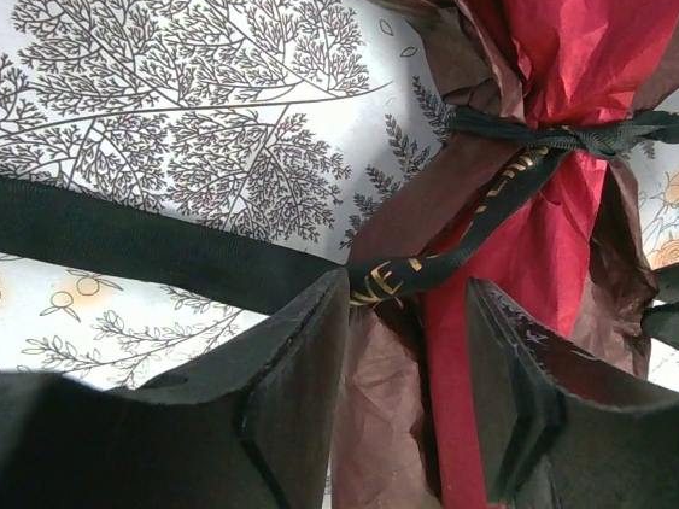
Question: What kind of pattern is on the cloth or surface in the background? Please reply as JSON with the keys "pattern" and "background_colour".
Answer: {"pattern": "branches, leaves and round fruit-like or flower-like shapes", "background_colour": "white"}

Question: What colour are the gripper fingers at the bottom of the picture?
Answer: Black or very dark grey.

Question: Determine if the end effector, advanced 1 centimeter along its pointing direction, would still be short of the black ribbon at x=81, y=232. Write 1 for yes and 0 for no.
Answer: 1

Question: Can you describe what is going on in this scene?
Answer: A dark ribbon with gold-coloured markings is tied around a bundle of red and brown crinkly material, with one end stretching off to the left. The bundle lies on a white surface printed with a botanical design. Two dark gripper fingers reach in from the bottom of the view, near the ribbon.

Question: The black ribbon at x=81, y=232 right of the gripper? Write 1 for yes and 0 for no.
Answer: 0

